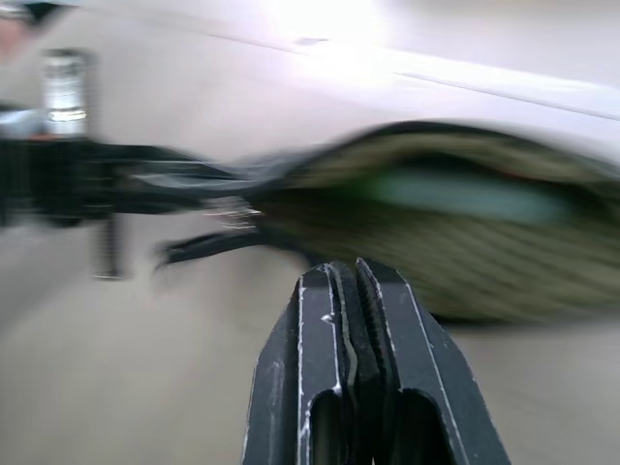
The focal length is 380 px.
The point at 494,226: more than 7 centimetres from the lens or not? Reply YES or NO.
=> YES
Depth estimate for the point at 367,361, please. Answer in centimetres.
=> 6.3 centimetres
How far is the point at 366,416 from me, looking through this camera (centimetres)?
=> 6.1 centimetres
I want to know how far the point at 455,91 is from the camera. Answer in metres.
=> 0.232 metres
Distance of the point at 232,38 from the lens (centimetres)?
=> 35.5 centimetres
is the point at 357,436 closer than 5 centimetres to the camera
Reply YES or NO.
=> NO
